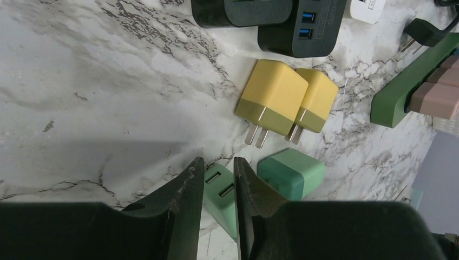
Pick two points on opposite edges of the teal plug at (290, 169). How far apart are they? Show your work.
Actual size ≈ 4.6 cm
Edge pixels: (272, 155), (314, 188)
Apparent size = sqrt((314 - 272)^2 + (188 - 155)^2) = 53 px
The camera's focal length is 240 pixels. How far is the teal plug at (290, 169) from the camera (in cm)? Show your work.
Distance = focal length * actual size / apparent size = 240 * 4.6 / 53 = 20.8 cm
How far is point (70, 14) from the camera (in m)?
0.10
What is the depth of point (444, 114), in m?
0.28
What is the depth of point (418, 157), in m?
0.60
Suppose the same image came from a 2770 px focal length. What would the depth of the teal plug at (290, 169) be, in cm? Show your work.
Distance = focal length * actual size / apparent size = 2770 * 4.6 / 53 = 240.4 cm
